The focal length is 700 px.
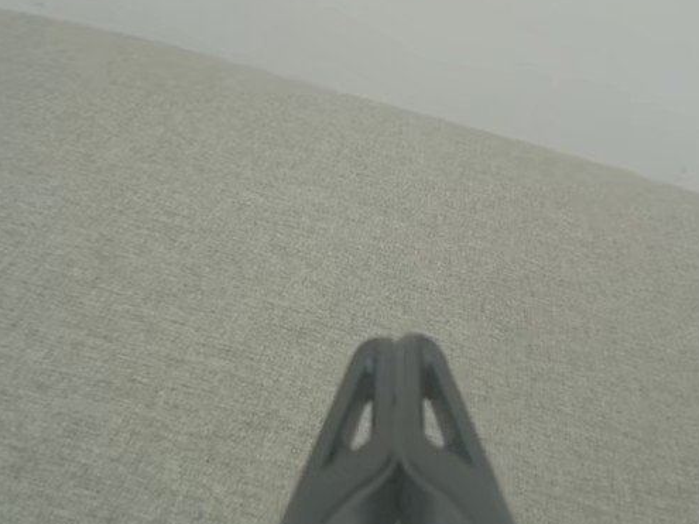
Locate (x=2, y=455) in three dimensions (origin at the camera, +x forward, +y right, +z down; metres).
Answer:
(0.206, -0.100, 0.057)

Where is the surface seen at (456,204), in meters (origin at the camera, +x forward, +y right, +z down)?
(0.366, 0.058, -0.031)

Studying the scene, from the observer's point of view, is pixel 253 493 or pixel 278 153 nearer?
pixel 253 493

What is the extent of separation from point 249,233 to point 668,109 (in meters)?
0.49

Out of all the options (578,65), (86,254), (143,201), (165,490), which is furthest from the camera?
(578,65)

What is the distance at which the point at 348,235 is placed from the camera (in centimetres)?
32.0

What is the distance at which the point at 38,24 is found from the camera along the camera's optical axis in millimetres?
488

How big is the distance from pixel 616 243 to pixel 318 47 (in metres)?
0.41

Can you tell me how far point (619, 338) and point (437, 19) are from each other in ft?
1.41

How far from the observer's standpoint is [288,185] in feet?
1.15

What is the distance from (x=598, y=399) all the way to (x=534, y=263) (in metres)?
0.09

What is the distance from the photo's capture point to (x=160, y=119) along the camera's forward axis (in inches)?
15.20

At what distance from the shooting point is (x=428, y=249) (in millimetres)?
322

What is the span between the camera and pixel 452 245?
330 mm

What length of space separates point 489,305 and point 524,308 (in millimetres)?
17

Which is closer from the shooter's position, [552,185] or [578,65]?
[552,185]

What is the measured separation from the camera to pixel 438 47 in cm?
65.0

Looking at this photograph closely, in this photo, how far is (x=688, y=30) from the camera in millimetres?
594

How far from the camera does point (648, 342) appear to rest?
0.964ft

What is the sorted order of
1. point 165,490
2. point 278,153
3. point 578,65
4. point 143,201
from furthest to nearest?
point 578,65 > point 278,153 > point 143,201 > point 165,490

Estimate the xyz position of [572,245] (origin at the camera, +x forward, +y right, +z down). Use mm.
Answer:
(353, 118, -9)

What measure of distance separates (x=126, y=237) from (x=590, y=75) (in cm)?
49.2

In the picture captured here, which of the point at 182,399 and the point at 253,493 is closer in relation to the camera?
the point at 253,493
